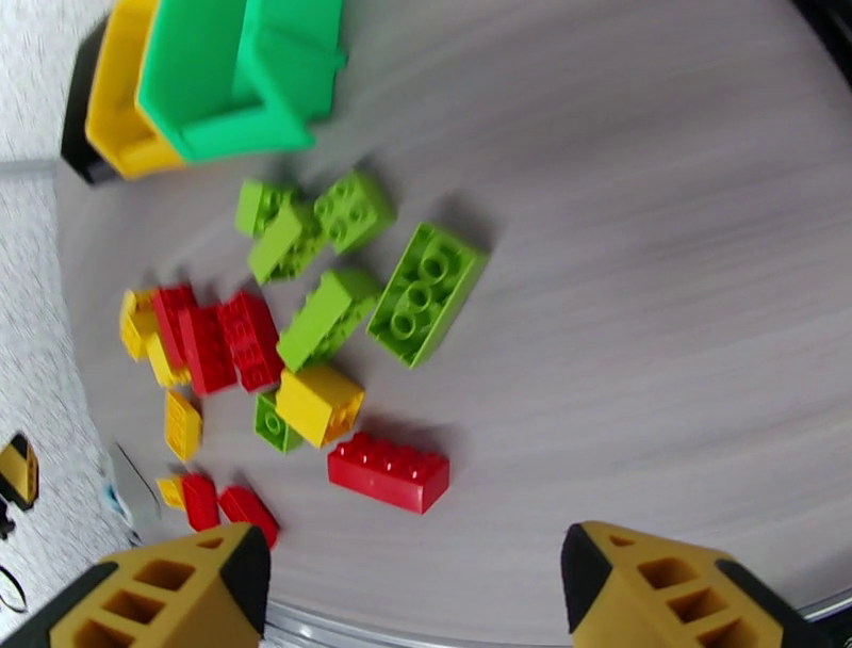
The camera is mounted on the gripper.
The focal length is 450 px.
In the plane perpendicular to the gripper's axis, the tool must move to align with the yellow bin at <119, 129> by 28 centimetres left and 11 centimetres up.
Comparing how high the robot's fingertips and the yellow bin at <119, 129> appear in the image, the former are lower.
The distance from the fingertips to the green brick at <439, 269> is 14 centimetres.
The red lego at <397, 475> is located 14 centimetres from the end effector's fingertips.
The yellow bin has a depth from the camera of 30 centimetres.
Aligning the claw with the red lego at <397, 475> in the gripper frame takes 1 centimetre left and 9 centimetres down.
